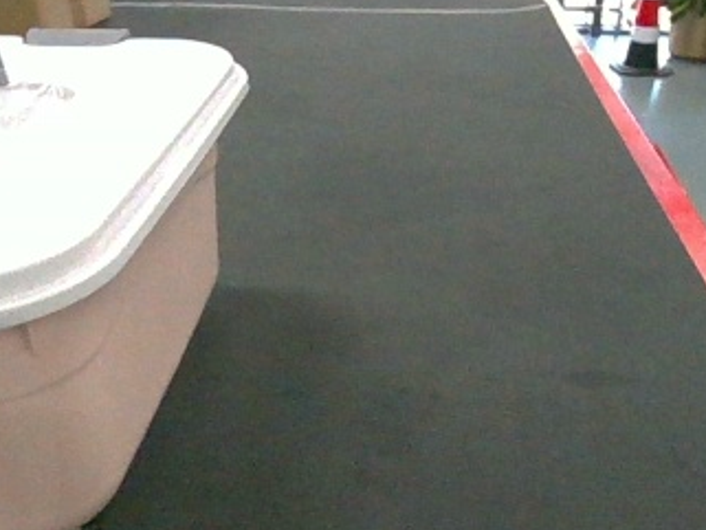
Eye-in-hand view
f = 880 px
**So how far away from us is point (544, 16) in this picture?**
The camera is 155.3 cm from point (544, 16).

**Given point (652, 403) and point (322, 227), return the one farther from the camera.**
It's point (322, 227).

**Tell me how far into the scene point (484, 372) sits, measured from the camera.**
The depth is 53.6 cm.

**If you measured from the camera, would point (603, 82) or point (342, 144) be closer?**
Point (342, 144), I think.

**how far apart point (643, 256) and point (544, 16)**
Looks like 96.4 cm.

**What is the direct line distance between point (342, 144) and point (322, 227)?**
Just about 21.9 cm.

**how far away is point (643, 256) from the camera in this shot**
Roughly 69.0 cm.

